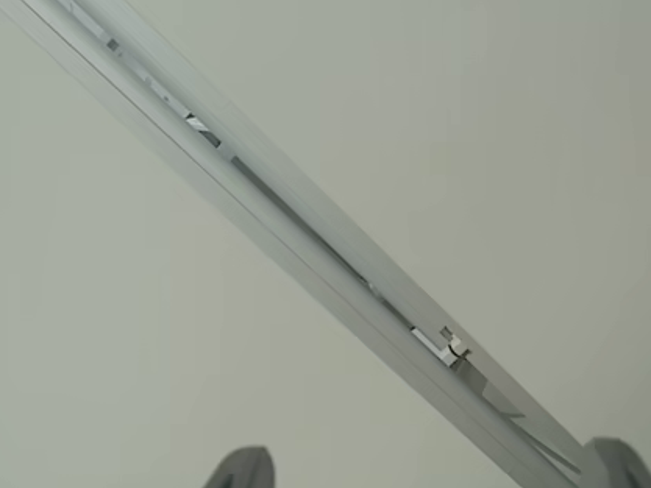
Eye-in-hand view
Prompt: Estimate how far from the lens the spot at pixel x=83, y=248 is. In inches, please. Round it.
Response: 23 in.

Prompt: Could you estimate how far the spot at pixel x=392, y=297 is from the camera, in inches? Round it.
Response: 23 in.

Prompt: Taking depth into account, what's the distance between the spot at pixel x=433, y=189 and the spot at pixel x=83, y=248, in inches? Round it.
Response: 10 in.

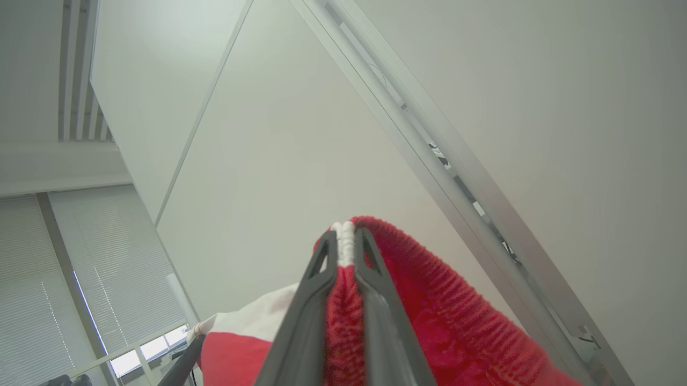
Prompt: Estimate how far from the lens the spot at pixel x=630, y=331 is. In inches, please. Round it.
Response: 7 in.

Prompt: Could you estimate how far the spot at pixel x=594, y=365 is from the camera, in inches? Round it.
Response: 8 in.

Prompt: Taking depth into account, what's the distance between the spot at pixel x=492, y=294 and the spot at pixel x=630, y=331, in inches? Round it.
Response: 4 in.

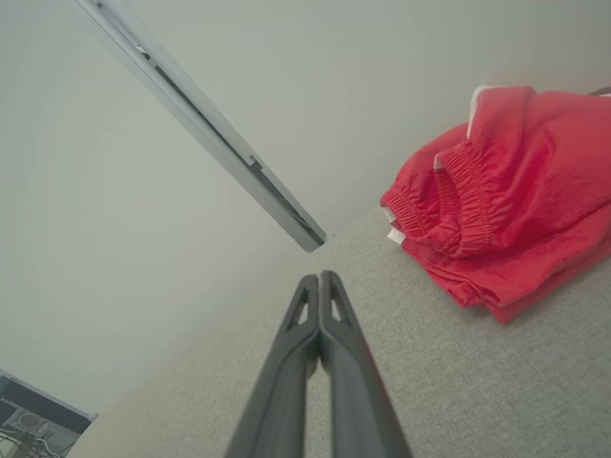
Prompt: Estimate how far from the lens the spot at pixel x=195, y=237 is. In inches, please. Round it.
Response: 26 in.

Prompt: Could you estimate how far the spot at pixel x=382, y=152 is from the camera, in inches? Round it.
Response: 22 in.

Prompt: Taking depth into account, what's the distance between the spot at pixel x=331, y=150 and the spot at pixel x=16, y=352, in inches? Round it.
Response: 36 in.

